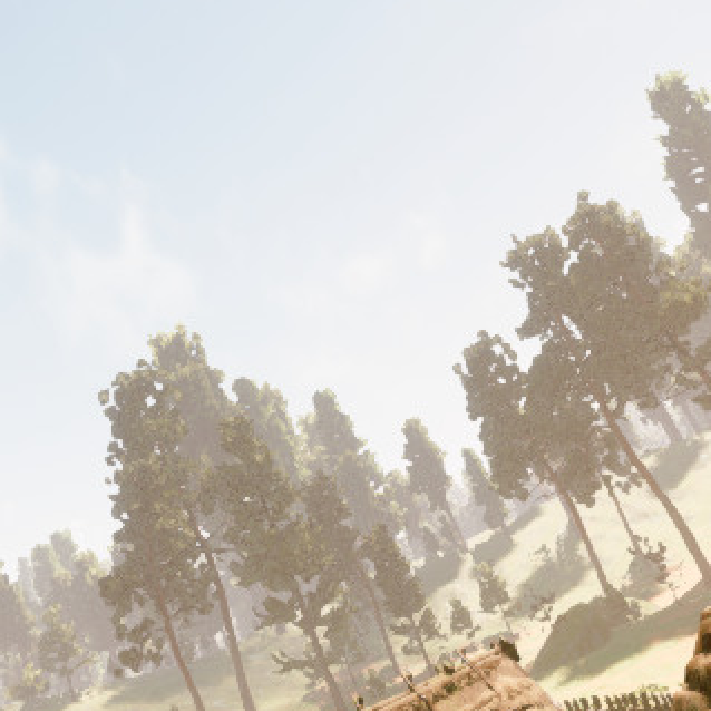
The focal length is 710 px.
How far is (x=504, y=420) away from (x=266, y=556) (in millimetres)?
27420

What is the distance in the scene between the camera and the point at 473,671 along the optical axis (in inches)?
828

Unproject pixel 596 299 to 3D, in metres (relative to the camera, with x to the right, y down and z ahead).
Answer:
(21.76, -4.65, 65.13)

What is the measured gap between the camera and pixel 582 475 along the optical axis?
64246 mm

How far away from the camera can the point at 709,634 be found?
46.7ft

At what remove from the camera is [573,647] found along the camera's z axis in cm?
5418

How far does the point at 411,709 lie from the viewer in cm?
2004

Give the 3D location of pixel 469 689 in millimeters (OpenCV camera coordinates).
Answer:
(3428, 10148, 20613)

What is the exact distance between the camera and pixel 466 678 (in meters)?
20.9

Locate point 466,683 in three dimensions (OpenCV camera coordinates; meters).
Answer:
(3.39, 10.04, 20.83)

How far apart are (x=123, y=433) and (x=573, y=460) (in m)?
48.2

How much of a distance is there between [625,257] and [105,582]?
57.2 metres

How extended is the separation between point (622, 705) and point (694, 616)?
70.3 feet

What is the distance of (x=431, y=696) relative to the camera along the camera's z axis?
20401mm

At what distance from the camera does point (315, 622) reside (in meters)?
72.4

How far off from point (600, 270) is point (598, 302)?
3.02m

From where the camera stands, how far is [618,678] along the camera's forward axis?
41.9 metres
